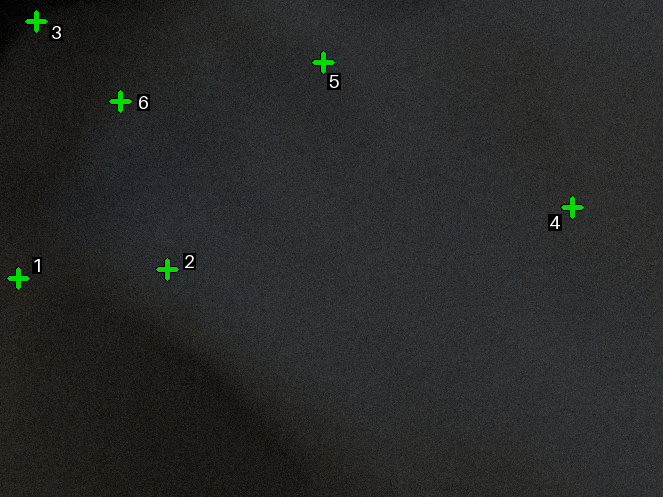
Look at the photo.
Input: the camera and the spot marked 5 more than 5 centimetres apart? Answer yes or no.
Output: yes
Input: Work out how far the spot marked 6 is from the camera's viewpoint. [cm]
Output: 10.7 centimetres
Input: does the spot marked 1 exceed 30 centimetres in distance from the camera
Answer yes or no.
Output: no
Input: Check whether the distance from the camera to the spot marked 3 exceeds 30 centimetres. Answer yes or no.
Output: no
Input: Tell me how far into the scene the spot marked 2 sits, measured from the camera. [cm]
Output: 10.3 centimetres
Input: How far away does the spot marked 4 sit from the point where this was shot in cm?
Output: 11.0 centimetres
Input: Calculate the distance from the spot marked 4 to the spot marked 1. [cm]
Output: 5.5 centimetres
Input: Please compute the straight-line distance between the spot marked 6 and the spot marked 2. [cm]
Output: 1.7 centimetres
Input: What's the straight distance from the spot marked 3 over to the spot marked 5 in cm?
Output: 4.2 centimetres
